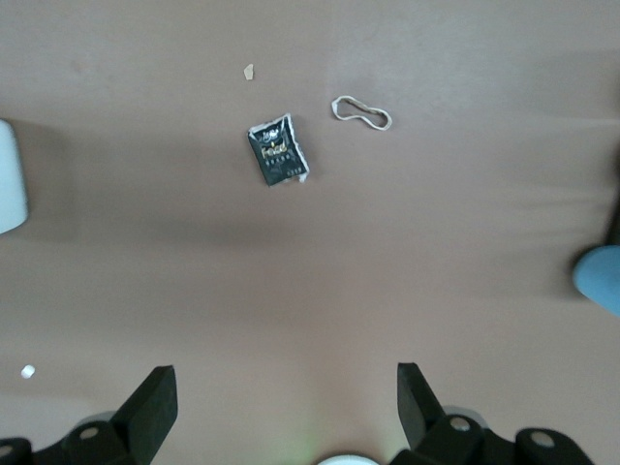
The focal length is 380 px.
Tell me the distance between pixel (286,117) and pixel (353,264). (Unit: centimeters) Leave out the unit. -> 21.4
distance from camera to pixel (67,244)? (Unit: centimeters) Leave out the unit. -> 51.9
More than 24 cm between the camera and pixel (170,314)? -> yes
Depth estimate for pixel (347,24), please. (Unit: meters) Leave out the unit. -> 0.421
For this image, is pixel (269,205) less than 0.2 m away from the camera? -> no
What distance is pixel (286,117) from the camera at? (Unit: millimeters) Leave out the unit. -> 428
